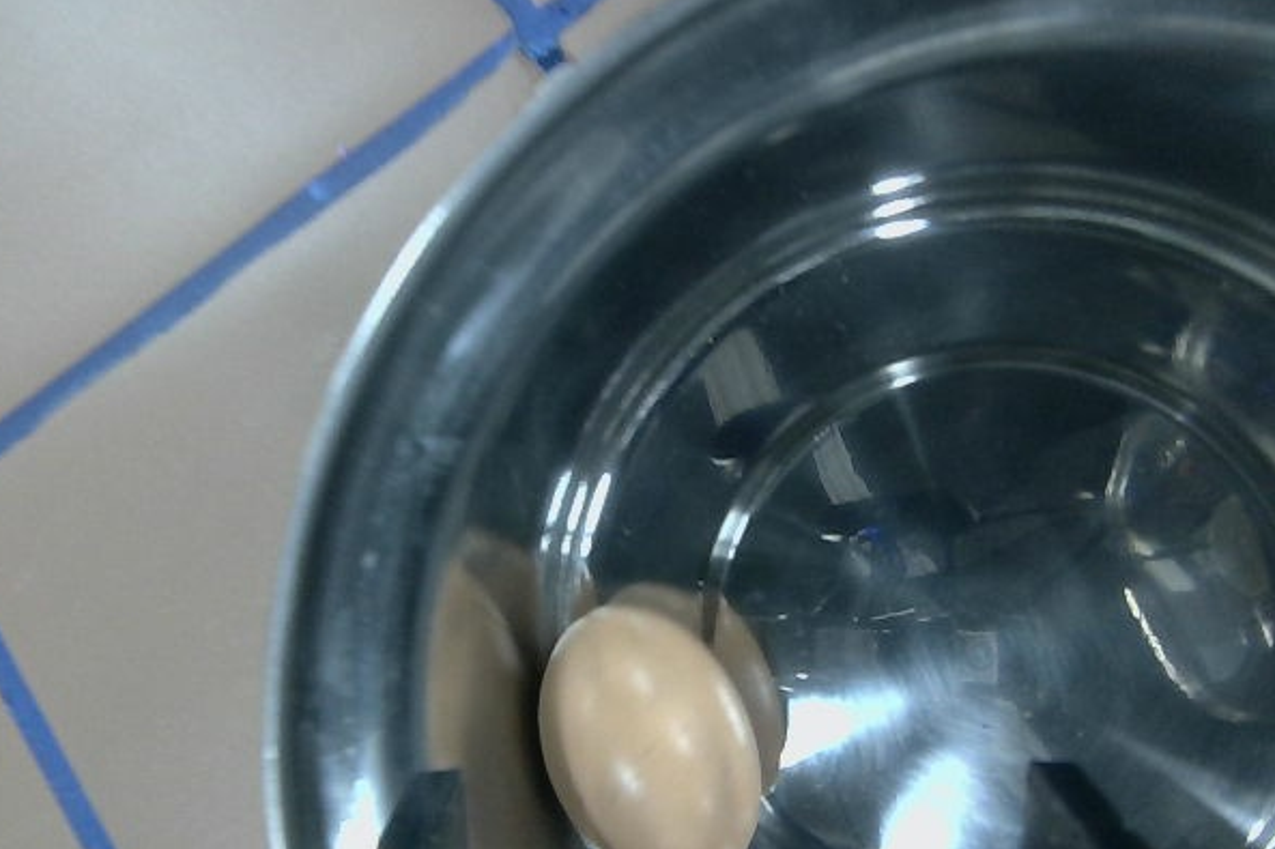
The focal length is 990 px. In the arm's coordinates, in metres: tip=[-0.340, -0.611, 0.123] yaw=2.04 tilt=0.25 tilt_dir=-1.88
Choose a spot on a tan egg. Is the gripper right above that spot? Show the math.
Tan egg: at (648, 746)
Where the gripper would land: (770, 711)
Offset right in the picture ≈ -0.023 m
Offset up in the picture ≈ -0.001 m
Picture right, in the arm's axes = (cos(yaw), sin(yaw)) = (cos(2.04), sin(2.04)) = (-0.452, 0.892)
Picture up, in the arm's axes = (-sin(yaw), cos(yaw)) = (-0.892, -0.452)
Move = offset right × picture right + offset up × picture up = -0.023 × (-0.452, 0.892) + (-0.001) × (-0.892, -0.452) = (0.011, -0.020) m
New position = tip + move = (-0.340, -0.611) + (0.011, -0.020) = (-0.329, -0.631) m
Distance to move = √(0.011² + (-0.020)²) = 0.023 m
Lined up (within 0.02 m)? 0.023 ≥ 0.02, so no
